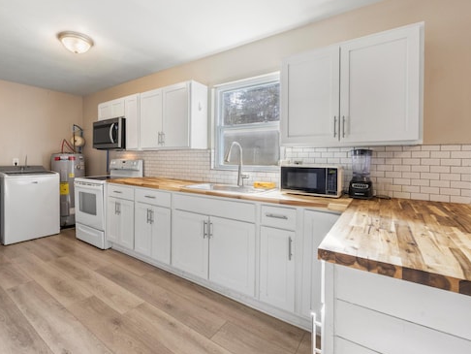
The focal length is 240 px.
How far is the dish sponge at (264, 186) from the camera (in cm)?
238.9
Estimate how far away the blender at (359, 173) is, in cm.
188.7
